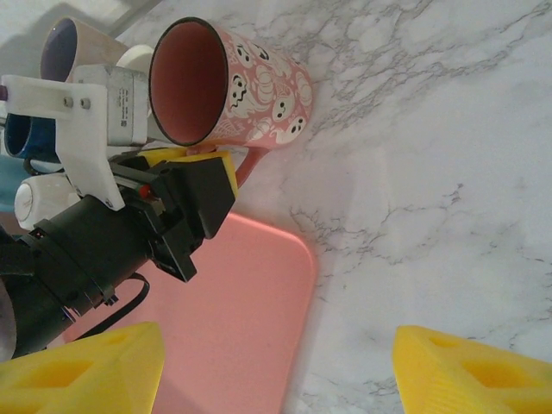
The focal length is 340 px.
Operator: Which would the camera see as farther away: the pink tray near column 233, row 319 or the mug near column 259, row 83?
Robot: the pink tray
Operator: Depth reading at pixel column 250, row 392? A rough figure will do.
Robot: ~33 centimeters
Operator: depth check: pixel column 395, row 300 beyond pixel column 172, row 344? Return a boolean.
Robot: false
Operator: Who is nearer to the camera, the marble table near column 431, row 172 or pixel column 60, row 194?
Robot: the marble table near column 431, row 172
